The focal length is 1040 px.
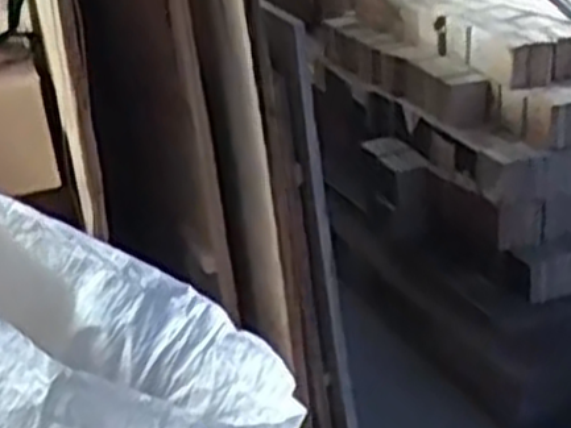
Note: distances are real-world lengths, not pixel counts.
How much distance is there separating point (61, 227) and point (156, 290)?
0.12 m

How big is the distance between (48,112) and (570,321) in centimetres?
109.3

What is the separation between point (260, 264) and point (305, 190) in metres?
0.17

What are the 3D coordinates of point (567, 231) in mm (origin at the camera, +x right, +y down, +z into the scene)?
(514, 31, 1890)

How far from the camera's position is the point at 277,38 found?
3.965 feet

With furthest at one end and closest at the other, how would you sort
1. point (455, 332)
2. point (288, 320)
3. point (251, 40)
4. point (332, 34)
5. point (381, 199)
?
point (332, 34), point (381, 199), point (455, 332), point (288, 320), point (251, 40)

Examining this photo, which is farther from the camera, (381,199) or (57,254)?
(381,199)

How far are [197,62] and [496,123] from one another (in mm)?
982

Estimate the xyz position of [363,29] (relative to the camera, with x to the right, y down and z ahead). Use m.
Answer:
(0.175, -0.416, 2.321)

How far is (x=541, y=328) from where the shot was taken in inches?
74.07

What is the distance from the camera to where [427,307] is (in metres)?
1.96

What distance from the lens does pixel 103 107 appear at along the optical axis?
1489 mm

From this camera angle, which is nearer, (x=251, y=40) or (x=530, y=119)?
(x=251, y=40)

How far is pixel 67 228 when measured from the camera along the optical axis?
101.3 centimetres

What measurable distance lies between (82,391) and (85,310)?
0.18 metres

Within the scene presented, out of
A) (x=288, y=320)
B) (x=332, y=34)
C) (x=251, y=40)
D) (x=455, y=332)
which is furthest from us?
(x=332, y=34)

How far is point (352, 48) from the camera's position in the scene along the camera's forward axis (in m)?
2.24

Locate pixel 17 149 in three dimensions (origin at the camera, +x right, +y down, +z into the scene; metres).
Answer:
(-0.311, -0.075, 1.201)

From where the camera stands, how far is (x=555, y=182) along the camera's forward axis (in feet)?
6.09

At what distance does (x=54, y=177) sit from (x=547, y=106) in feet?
3.19

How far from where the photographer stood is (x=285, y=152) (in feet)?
4.20

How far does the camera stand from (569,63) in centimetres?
196.3

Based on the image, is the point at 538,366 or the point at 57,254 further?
the point at 538,366
